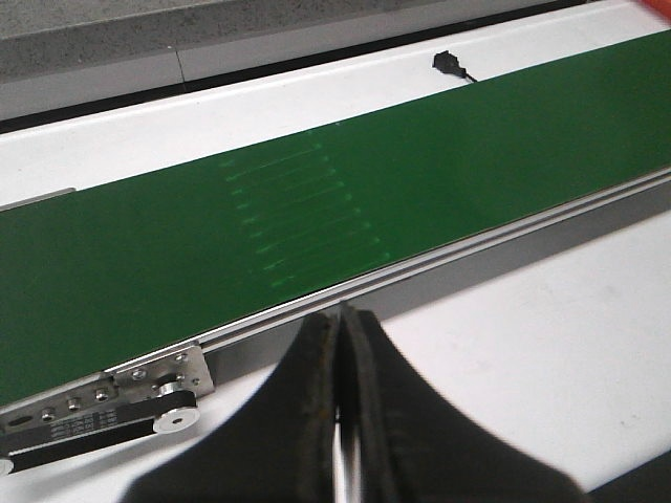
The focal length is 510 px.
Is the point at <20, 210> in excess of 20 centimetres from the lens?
yep
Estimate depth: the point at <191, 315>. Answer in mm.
311 millimetres
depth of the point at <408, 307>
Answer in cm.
39.3 centimetres
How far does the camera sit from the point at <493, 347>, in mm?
371 millimetres
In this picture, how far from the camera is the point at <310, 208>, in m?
0.366 metres
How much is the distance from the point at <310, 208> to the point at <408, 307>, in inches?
4.3 inches
